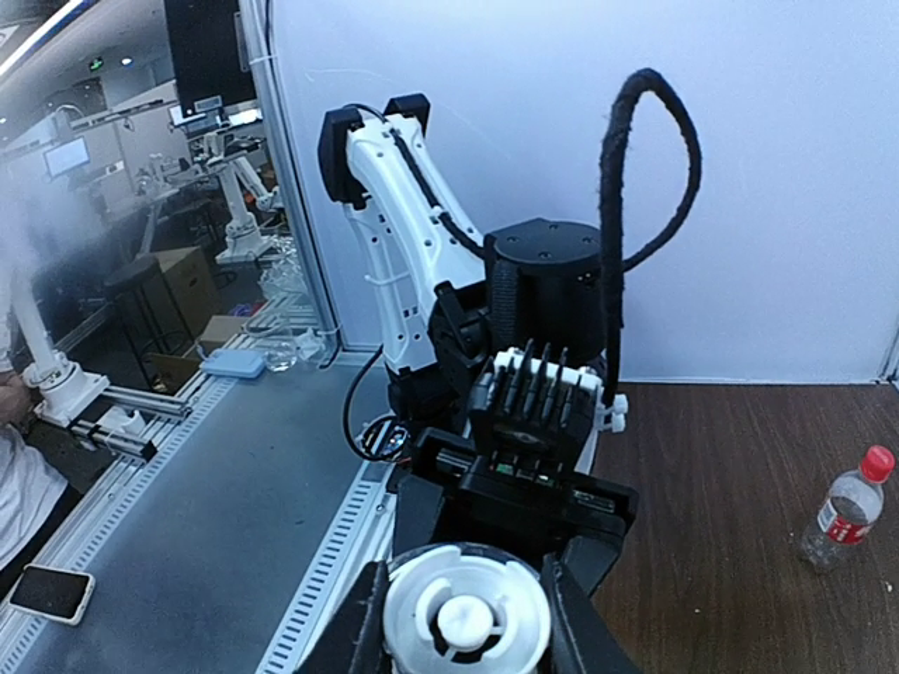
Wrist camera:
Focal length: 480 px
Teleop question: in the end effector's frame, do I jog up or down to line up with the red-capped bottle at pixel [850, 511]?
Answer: It's down in the gripper's frame.
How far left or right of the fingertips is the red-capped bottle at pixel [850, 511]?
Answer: Probably 0.363 meters to the right.
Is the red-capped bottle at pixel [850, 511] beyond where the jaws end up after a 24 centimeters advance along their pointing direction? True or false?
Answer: False
